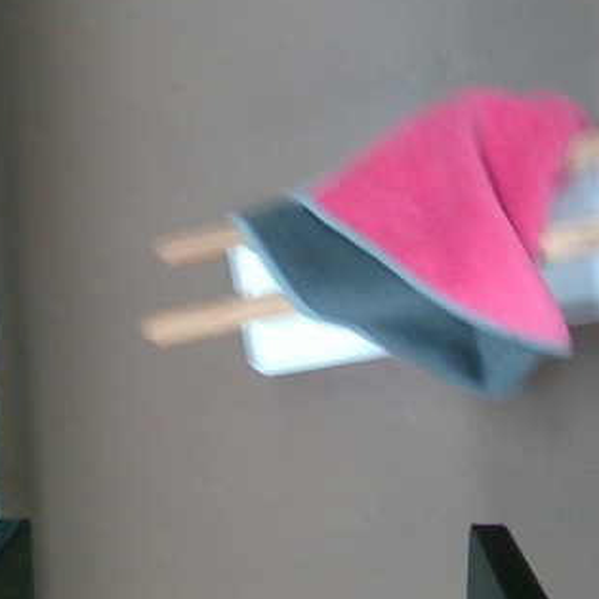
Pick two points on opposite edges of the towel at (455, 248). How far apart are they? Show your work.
Real size ≈ 13.0 cm
Edge pixels: (390, 132), (526, 375)
Size in the image = √((526 - 390)² + (375 - 132)²) = 278 px
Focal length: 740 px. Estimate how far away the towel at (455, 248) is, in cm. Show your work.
Depth = focal length · real size / size in the image = 740 · 13.0 / 278 = 34.6 cm
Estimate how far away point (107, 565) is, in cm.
50.7
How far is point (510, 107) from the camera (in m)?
0.342
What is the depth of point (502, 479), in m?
0.424
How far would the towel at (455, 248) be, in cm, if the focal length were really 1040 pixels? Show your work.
Depth = focal length · real size / size in the image = 1040 · 13.0 / 278 = 48.6 cm
